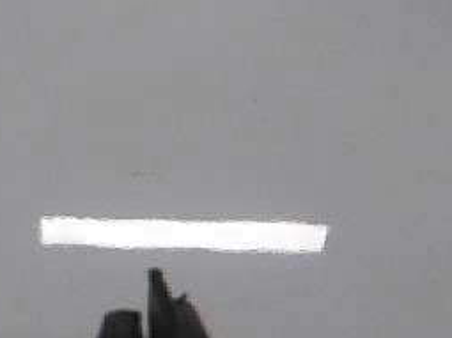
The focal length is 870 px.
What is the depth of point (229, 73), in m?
0.351
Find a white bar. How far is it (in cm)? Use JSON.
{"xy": [149, 234], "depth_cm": 34.0}
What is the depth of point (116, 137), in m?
0.346
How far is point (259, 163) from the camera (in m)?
0.346
